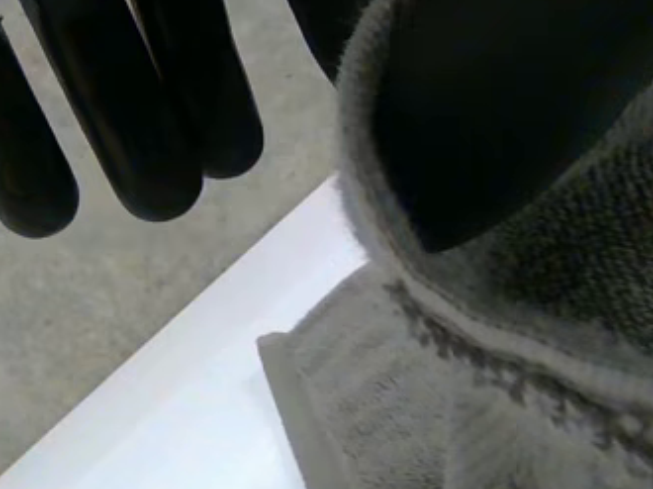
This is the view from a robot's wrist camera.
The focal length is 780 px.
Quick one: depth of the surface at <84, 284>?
It's 62.2 cm away.

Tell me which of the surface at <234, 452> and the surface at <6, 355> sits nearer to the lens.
The closer one is the surface at <234, 452>.

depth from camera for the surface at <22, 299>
Somewhere near 60.9 cm.

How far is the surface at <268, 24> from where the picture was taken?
Approximately 64.0 cm.

